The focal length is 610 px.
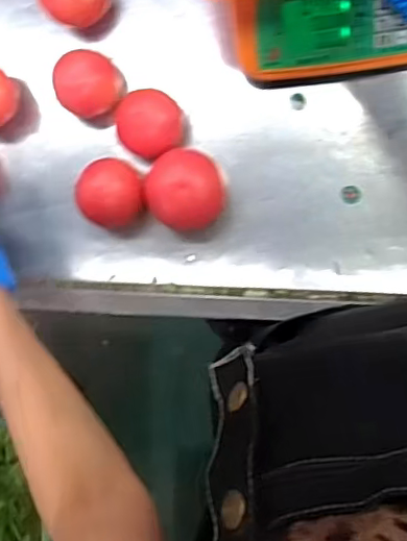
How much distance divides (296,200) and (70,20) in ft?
0.90

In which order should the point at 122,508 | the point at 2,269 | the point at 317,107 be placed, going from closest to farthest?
1. the point at 122,508
2. the point at 2,269
3. the point at 317,107

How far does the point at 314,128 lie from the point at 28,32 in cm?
30.7

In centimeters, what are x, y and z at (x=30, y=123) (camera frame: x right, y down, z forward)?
(-18.2, -15.5, 62.6)

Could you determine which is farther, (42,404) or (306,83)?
(306,83)

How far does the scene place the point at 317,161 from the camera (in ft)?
1.84

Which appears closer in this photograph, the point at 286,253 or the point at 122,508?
the point at 122,508

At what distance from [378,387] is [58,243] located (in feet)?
1.33

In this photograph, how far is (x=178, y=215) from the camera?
53.5 cm

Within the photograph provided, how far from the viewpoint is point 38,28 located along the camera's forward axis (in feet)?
1.96

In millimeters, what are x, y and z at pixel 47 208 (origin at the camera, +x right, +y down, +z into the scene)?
(-161, -64, 627)

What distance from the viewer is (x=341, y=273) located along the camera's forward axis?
0.56 meters

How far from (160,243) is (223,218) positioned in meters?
0.07

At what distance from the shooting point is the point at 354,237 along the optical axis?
56.3 centimetres

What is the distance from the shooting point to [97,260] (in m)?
0.59

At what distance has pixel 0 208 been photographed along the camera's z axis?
62.2 centimetres

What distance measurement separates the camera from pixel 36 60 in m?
0.61

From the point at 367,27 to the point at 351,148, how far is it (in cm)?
10.7

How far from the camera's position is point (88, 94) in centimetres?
56.1

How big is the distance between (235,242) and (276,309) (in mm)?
77

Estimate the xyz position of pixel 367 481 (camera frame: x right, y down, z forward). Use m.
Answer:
(0.064, 0.081, 0.255)

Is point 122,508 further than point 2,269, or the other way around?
point 2,269

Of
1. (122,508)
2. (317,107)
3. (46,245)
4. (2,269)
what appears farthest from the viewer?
(46,245)
